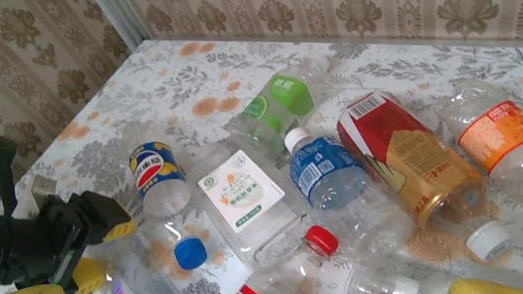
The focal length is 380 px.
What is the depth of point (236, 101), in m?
0.563
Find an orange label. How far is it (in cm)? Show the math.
Pixel: (504, 128)
Endpoints: (486, 113), (512, 149)
Apparent size = sqrt((512 - 486)**2 + (149 - 113)**2) = 44 px
Actual size ~ 3.9 cm
Depth = focal length * actual size / apparent size = 380 * 3.9 / 44 = 33.7 cm
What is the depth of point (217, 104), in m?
0.574
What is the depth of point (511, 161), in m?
0.315
